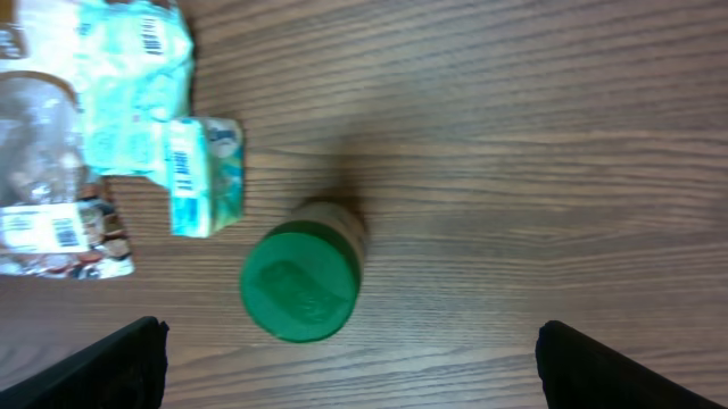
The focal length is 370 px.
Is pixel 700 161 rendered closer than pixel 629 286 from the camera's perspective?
Yes

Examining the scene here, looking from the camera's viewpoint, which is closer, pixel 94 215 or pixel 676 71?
pixel 676 71

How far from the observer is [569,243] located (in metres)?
0.264

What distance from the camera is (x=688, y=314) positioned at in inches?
10.45

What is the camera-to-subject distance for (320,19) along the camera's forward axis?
25.0cm

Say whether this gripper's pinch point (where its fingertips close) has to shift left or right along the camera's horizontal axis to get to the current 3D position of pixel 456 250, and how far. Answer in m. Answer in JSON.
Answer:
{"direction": "right", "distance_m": 0.071}

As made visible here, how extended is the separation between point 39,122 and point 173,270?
0.141 meters

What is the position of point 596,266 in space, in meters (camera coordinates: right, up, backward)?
(0.171, -0.046, -0.265)

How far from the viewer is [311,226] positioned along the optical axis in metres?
0.204

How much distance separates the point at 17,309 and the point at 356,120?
0.341 m

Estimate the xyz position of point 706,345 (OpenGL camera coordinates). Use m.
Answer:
(0.254, -0.105, -0.269)

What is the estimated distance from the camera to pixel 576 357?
3.10 inches

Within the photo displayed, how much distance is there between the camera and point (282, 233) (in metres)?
0.195

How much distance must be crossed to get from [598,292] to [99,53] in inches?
15.32

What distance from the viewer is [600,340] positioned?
276mm

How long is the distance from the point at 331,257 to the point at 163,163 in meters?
0.141

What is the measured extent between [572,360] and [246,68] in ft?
0.842

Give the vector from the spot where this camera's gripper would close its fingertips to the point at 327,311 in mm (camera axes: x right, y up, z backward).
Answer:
(-18, -25, -106)

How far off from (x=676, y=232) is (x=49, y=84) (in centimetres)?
45.2

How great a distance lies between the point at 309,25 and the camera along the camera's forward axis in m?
0.251

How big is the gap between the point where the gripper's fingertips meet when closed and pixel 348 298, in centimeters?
10.6

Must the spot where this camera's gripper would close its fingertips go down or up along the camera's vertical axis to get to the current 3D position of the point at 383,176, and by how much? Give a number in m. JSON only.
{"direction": "up", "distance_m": 0.054}

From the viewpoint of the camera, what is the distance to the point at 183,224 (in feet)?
0.772

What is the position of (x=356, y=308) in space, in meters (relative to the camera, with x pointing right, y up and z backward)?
(-0.003, -0.083, -0.290)
